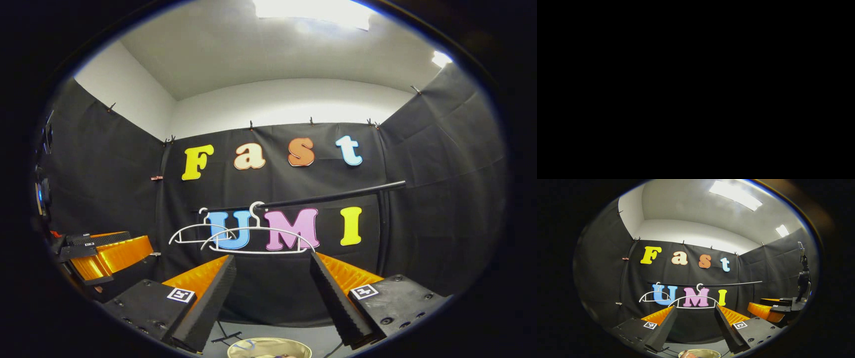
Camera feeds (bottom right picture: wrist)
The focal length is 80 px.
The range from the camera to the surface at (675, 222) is 203.2 cm.
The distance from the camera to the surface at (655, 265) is 101.1 cm.
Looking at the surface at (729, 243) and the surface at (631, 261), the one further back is the surface at (729, 243).
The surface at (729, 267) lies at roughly 120.6 cm from the camera.
